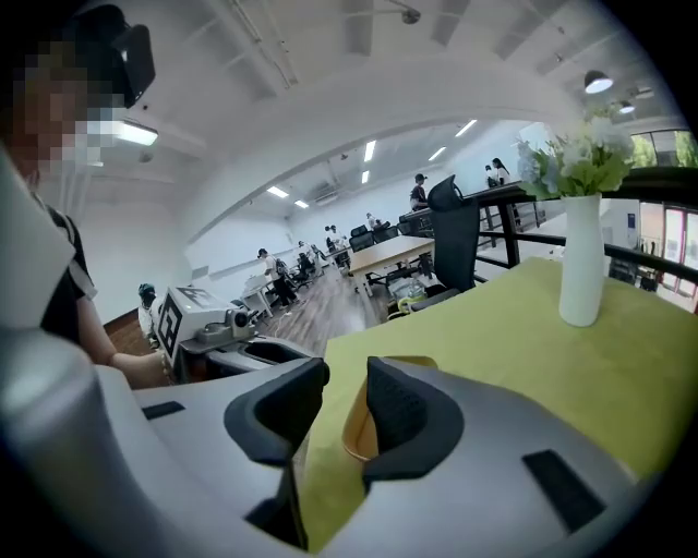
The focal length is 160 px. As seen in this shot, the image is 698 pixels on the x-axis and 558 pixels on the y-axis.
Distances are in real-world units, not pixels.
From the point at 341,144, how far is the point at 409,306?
6.952 ft

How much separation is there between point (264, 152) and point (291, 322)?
2787mm

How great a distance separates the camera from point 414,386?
6.4cm

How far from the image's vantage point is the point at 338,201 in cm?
490.5

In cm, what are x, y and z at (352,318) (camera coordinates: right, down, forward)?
(8.2, 60.2, 221.7)

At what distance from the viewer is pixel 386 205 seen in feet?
15.21

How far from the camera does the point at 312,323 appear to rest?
2534 millimetres

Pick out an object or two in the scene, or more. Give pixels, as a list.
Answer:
- flower vase [580,267]
- yellow-green table [654,365]

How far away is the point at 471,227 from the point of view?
2.250 ft

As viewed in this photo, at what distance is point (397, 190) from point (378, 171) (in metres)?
0.78

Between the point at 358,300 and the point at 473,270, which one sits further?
the point at 358,300

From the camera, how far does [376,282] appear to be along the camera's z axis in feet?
9.14

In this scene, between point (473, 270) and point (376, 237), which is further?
point (376, 237)

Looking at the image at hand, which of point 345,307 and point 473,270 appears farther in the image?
point 345,307

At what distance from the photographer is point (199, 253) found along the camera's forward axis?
263.6cm

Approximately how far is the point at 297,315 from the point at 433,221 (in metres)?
2.82

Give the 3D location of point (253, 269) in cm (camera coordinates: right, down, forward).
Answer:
(-241.1, -14.0, 392.4)

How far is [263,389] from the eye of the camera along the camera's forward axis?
57 millimetres
